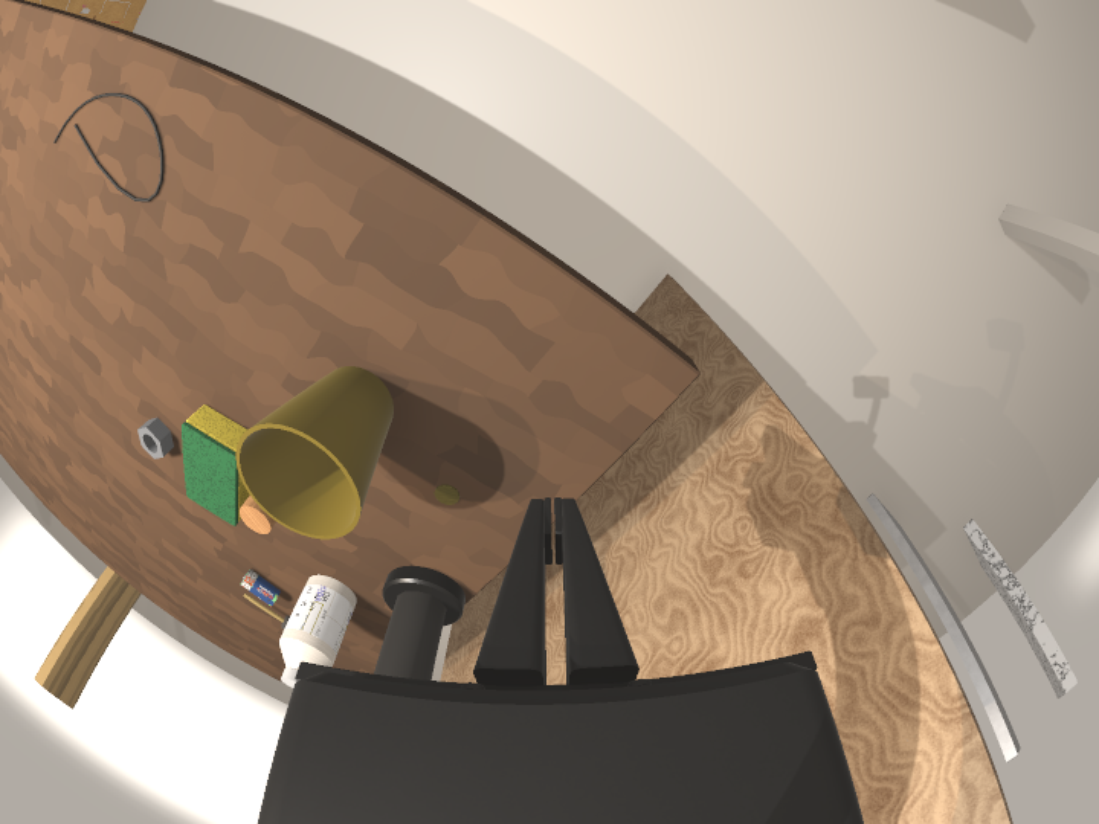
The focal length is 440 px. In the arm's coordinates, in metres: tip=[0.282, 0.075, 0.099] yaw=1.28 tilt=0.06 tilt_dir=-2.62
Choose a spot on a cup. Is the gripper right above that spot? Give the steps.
Cup: at (302, 469)
Where the gripper would land: (559, 338)
Offset right in the picture ≈ -0.186 m
Offset up in the picture ≈ -0.070 m
Picture right, in the arm's axes = (cos(yaw), sin(yaw)) = (cos(1.28), sin(1.28)) = (0.287, 0.958)
Picture up, in the arm's axes = (-sin(yaw), cos(yaw)) = (-0.958, 0.287)
Move = offset right * picture right + offset up * picture up = -0.186 * (0.287, 0.958) + (-0.070) * (-0.958, 0.287) = (0.014, -0.198) m
Goal = tip + move = (0.282, 0.075) + (0.014, -0.198) = (0.296, -0.123) m
Length of the move = sqrt(0.014^2 + (-0.198)^2) = 0.198 m
Lined up (within 0.02 m)? 0.198 >= 0.02, so no
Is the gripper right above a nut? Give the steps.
Nut: at (159, 435)
Where the gripper would land: (559, 338)
Offset right in the picture ≈ -0.416 m
Offset up in the picture ≈ -0.075 m
Picture right, in the arm's axes = (cos(yaw), sin(yaw)) = (cos(1.28), sin(1.28)) = (0.287, 0.958)
Picture up, in the arm's axes = (-sin(yaw), cos(yaw)) = (-0.958, 0.287)
Move = offset right * picture right + offset up * picture up = -0.416 * (0.287, 0.958) + (-0.075) * (-0.958, 0.287) = (-0.048, -0.420) m
Goal = tip + move = (0.282, 0.075) + (-0.048, -0.420) = (0.234, -0.345) m
Length of the move = sqrt((-0.048)^2 + (-0.420)^2) = 0.423 m
Lined up (within 0.02 m)? 0.423 >= 0.02, so no
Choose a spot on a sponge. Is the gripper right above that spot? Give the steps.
Sponge: at (212, 463)
Where the gripper would land: (559, 338)
Offset right in the picture ≈ -0.312 m
Offset up in the picture ≈ -0.088 m
Picture right, in the arm's axes = (cos(yaw), sin(yaw)) = (cos(1.28), sin(1.28)) = (0.287, 0.958)
Picture up, in the arm's axes = (-sin(yaw), cos(yaw)) = (-0.958, 0.287)
Move = offset right * picture right + offset up * picture up = -0.312 * (0.287, 0.958) + (-0.088) * (-0.958, 0.287) = (-0.005, -0.324) m
Goal = tip + move = (0.282, 0.075) + (-0.005, -0.324) = (0.277, -0.249) m
Length of the move = sqrt((-0.005)^2 + (-0.324)^2) = 0.324 m
Lined up (within 0.02 m)? 0.324 >= 0.02, so no
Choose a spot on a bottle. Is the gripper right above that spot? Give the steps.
Bottle: at (316, 624)
Where the gripper would land: (559, 338)
Offset right in the picture ≈ -0.260 m
Offset up in the picture ≈ -0.282 m
Picture right, in the arm's axes = (cos(yaw), sin(yaw)) = (cos(1.28), sin(1.28)) = (0.287, 0.958)
Picture up, in the arm's axes = (-sin(yaw), cos(yaw)) = (-0.958, 0.287)
Move = offset right * picture right + offset up * picture up = -0.260 * (0.287, 0.958) + (-0.282) * (-0.958, 0.287) = (0.196, -0.330) m
Goal = tip + move = (0.282, 0.075) + (0.196, -0.330) = (0.478, -0.255) m
Length of the move = sqrt(0.196^2 + (-0.330)^2) = 0.384 m
Lined up (within 0.02 m)? 0.384 >= 0.02, so no
